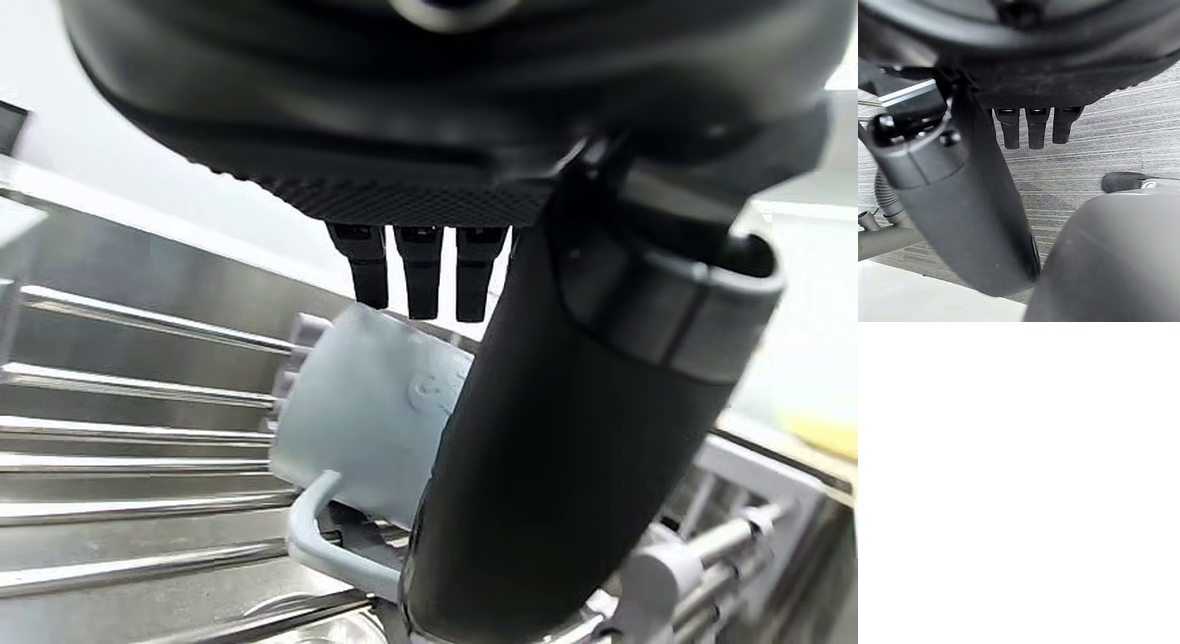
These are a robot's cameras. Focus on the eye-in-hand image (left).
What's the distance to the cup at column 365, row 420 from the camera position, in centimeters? Its depth is about 12.9 centimeters.
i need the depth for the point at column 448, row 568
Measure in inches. The depth is 2.7 inches.
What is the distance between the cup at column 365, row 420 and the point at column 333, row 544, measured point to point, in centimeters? Somewhere around 3.7 centimeters.
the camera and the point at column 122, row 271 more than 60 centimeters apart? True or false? False
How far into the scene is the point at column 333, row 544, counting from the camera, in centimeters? Roughly 10.6 centimeters.
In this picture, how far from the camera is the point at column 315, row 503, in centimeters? I'd say 11.4 centimeters.
